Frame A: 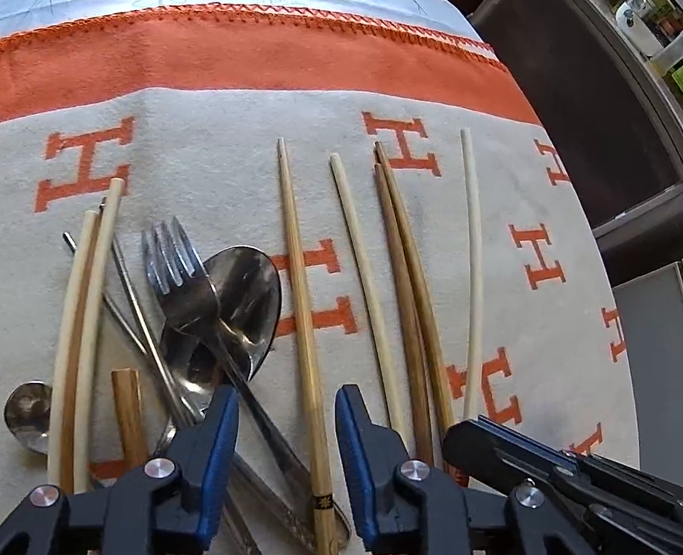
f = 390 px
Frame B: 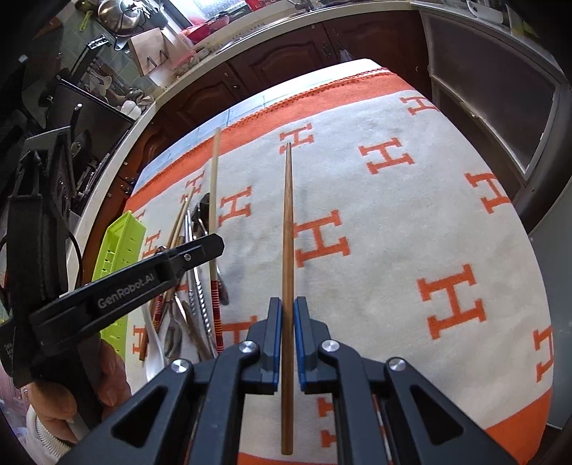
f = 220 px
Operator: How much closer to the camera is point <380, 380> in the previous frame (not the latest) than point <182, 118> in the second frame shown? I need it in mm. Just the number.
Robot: 576
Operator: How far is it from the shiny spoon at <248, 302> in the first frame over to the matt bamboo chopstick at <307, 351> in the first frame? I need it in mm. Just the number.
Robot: 35
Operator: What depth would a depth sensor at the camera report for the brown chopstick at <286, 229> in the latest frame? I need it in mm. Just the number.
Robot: 150
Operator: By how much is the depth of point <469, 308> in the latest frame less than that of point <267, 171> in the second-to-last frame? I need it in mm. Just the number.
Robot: 71
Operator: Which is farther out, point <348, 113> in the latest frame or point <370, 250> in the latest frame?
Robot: point <348, 113> in the latest frame
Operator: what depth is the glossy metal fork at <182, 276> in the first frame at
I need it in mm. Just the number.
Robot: 130
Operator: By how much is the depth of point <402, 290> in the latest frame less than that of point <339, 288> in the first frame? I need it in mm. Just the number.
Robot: 36
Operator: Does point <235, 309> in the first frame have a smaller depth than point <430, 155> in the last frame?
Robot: Yes
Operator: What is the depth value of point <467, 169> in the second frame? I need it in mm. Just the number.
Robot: 142
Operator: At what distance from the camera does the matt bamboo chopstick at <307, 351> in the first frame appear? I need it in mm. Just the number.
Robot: 154
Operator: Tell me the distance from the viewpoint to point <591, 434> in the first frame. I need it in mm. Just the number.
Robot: 215
